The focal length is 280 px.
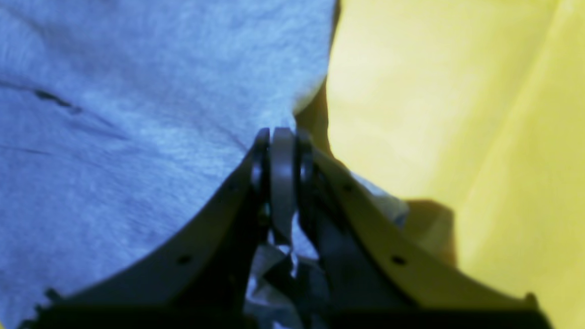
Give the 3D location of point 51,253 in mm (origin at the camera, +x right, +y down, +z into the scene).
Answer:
(-175, 65, 198)

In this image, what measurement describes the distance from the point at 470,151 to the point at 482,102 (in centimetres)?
2.9

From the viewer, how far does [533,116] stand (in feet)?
0.508

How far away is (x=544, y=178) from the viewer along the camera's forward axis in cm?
15.3

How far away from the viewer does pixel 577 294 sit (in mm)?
150

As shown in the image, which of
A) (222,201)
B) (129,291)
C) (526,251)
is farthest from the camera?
(526,251)

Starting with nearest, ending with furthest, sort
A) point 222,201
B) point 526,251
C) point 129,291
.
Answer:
point 129,291 → point 222,201 → point 526,251

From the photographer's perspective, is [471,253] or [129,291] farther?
[471,253]

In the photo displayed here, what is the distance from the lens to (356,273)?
0.069 metres

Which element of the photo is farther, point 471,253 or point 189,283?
point 471,253

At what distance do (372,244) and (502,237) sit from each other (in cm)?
13.6

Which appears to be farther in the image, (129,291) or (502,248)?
(502,248)

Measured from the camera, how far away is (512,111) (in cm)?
15.7

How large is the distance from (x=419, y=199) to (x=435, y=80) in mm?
71

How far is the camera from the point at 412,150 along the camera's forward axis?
0.165m

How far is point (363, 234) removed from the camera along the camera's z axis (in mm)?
68

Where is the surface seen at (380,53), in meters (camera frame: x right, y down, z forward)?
(0.053, -0.068, 0.168)

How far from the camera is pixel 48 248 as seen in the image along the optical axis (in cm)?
19.8

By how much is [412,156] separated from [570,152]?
8.1cm

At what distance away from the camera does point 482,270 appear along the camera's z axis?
0.518 feet

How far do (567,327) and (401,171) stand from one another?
0.396 ft

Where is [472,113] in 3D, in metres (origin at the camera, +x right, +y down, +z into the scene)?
(0.103, -0.029, 0.160)

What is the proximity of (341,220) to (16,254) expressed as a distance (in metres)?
0.258
